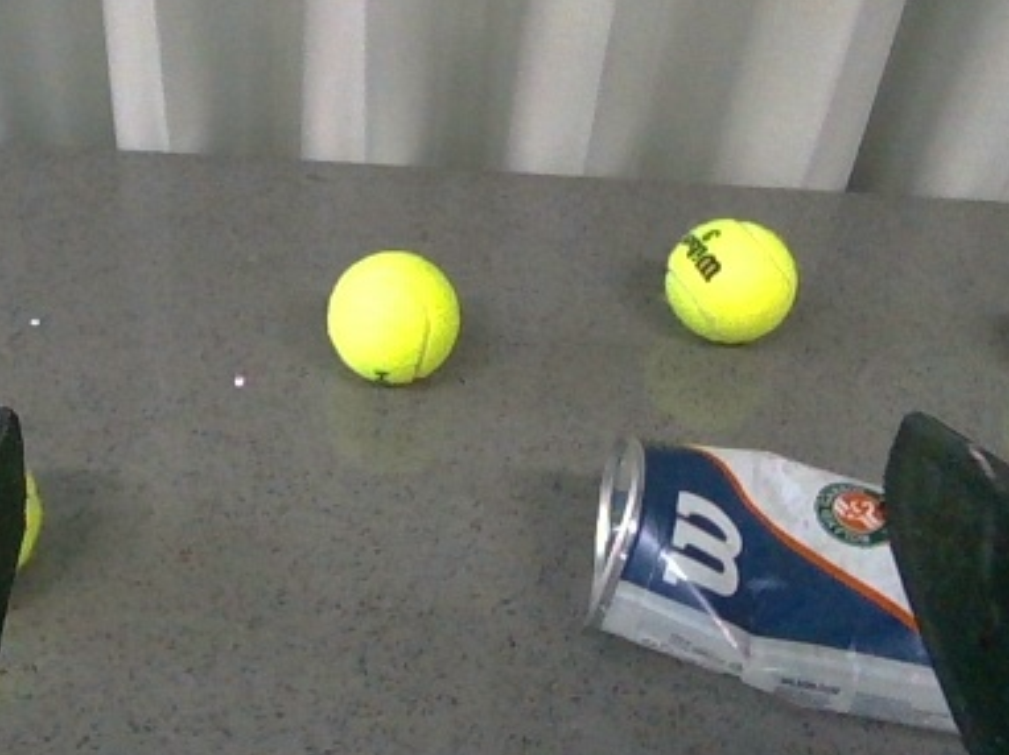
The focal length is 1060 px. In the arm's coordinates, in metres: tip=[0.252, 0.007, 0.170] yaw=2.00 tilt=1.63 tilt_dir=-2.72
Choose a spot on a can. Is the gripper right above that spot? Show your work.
Can: at (740, 560)
Where the gripper would land: below the image
Offset right in the image ≈ 0.141 m
Offset up in the image ≈ 0.207 m
Image right, in the arm's axes = (cos(yaw), sin(yaw)) = (cos(2.00), sin(2.00)) = (-0.416, 0.909)
Image up, in the arm's axes = (-sin(yaw), cos(yaw)) = (-0.909, -0.416)
Move = offset right * image right + offset up * image up = 0.141 * (-0.416, 0.909) + 0.207 * (-0.909, -0.416) = (-0.247, 0.042) m
New position = tip + move = (0.252, 0.007) + (-0.247, 0.042) = (0.005, 0.049) m
Distance to move = sqrt((-0.247)^2 + 0.042^2) = 0.251 m
Lined up (within 0.02 m)? 0.251 >= 0.02, so no
